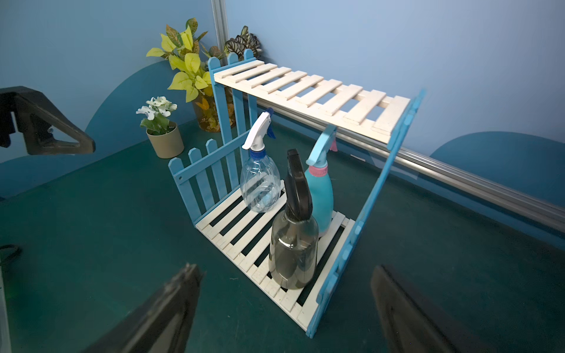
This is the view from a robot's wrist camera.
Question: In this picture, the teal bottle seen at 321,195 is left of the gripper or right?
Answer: right

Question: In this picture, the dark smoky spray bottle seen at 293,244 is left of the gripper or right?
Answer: right

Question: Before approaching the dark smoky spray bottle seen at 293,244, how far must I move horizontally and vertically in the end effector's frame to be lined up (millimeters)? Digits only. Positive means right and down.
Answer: [15, 130]

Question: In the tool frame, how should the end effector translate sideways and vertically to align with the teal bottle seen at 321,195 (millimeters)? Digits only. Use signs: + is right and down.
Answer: [69, 111]

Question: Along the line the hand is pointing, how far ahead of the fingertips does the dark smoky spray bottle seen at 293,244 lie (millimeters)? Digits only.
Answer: 147

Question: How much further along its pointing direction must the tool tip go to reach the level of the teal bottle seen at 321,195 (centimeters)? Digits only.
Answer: 23.6

